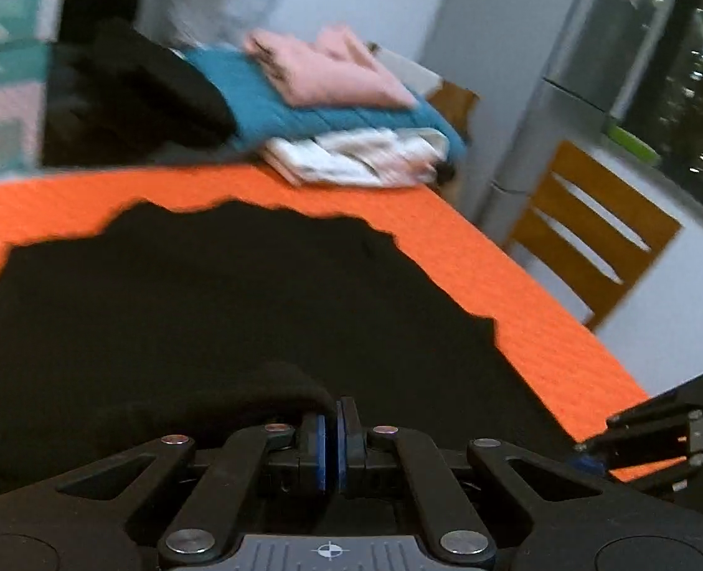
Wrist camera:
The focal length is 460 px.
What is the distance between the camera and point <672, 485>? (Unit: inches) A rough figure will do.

The depth is 5 in.

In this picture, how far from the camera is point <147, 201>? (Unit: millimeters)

It's about 430 mm away.

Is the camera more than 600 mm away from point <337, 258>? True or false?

false

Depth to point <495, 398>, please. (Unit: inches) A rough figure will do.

15 in, roughly.

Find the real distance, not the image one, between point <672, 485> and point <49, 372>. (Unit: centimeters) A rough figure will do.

roughly 33 cm

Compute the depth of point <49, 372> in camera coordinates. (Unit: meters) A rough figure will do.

Roughly 0.25 m.

